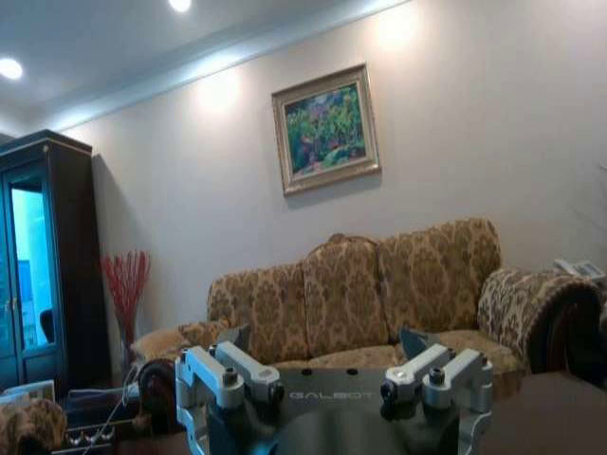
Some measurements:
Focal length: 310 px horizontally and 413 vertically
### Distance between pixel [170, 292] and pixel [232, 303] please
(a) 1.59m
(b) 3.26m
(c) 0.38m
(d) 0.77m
(d) 0.77m

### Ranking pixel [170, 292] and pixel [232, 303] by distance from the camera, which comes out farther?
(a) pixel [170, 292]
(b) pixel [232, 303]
(a) pixel [170, 292]

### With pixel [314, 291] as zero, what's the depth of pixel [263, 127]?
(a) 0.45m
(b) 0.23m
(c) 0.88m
(a) 0.45m

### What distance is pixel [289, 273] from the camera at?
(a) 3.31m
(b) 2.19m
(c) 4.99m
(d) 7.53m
(b) 2.19m

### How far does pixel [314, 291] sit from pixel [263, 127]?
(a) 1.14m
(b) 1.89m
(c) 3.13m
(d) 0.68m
(a) 1.14m

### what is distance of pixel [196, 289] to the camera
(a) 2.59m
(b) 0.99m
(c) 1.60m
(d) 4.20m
(a) 2.59m

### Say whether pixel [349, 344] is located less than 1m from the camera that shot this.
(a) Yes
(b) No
(b) No

